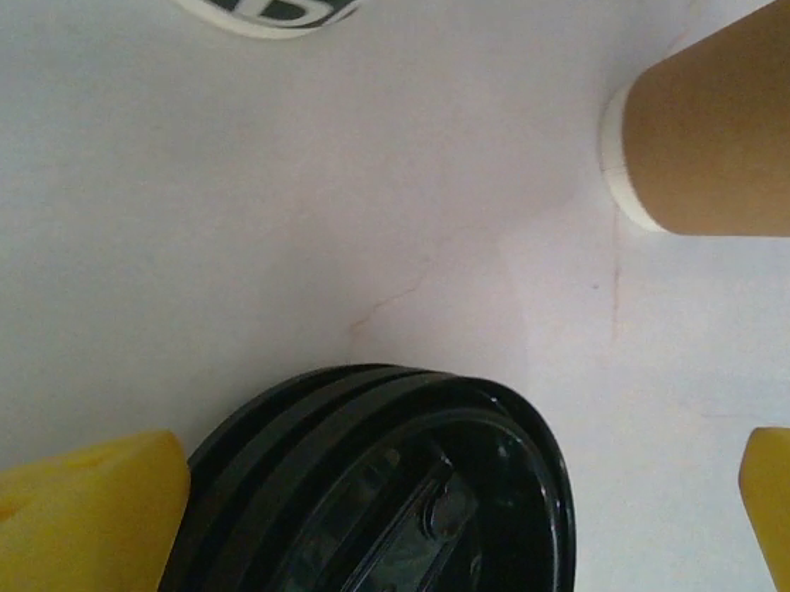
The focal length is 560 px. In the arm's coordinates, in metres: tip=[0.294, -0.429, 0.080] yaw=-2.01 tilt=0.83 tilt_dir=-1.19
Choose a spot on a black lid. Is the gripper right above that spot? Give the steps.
Black lid: at (431, 514)
Spot straight below the gripper: (406, 441)
Gap right in the picture ≈ 0.008 m
Gap up in the picture ≈ -0.016 m
Picture right, in the arm's axes = (cos(yaw), sin(yaw)) = (cos(-2.01), sin(-2.01)) = (-0.425, -0.905)
Picture up, in the arm's axes = (-sin(yaw), cos(yaw)) = (0.905, -0.425)
Move = gap right × picture right + gap up × picture up = 0.008 × (-0.425, -0.905) + (-0.016) × (0.905, -0.425) = (-0.018, 0.000) m
Goal = tip + move = (0.294, -0.429) + (-0.018, 0.000) = (0.276, -0.429) m
Length of the move = √((-0.018)² + 0.000²) = 0.018 m
Lined up (within 0.02 m)? 0.018 < 0.02, so yes
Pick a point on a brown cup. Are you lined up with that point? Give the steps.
Brown cup: at (732, 139)
Spot straight below the gripper: (406, 441)
Gap right in the picture ≈ 0.099 m
Gap up in the picture ≈ 0.073 m
Picture right, in the arm's axes = (cos(yaw), sin(yaw)) = (cos(-2.01), sin(-2.01)) = (-0.425, -0.905)
Picture up, in the arm's axes = (-sin(yaw), cos(yaw)) = (0.905, -0.425)
Move = gap right × picture right + gap up × picture up = 0.099 × (-0.425, -0.905) + 0.073 × (0.905, -0.425) = (0.024, -0.121) m
Goal = tip + move = (0.294, -0.429) + (0.024, -0.121) = (0.318, -0.550) m
Length of the move = √(0.024² + (-0.121)²) = 0.123 m
Lined up (within 0.02 m)? 0.123 ≥ 0.02, so no
